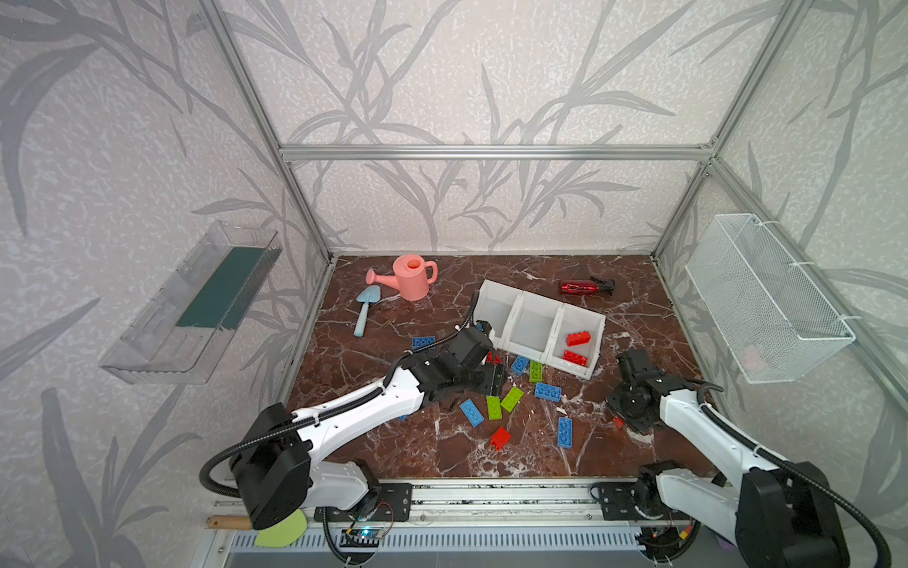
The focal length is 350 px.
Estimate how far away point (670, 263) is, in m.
1.212
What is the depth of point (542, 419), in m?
0.869
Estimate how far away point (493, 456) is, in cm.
81.6
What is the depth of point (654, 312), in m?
1.077
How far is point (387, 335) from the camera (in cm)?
103.9
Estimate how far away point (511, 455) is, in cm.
81.6
